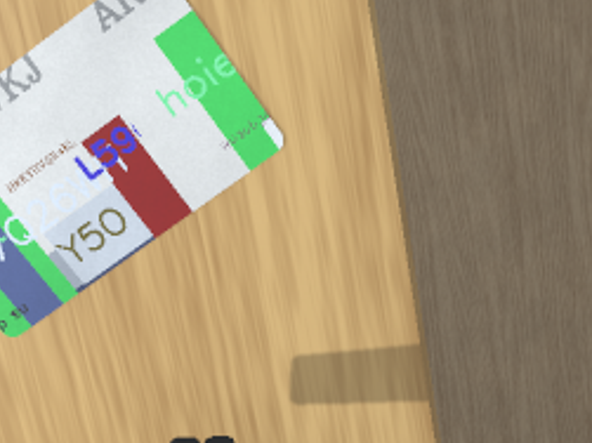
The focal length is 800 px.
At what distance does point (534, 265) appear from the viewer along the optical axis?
1103mm

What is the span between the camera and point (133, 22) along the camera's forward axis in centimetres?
18.1

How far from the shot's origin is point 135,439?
0.689ft

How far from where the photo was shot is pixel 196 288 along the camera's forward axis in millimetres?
201

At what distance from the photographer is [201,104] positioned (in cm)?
18.8

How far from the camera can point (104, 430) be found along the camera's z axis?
20.8cm

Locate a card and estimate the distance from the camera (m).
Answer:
(81,151), 0.187 m

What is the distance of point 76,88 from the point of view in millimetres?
183

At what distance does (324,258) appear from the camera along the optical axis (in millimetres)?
203
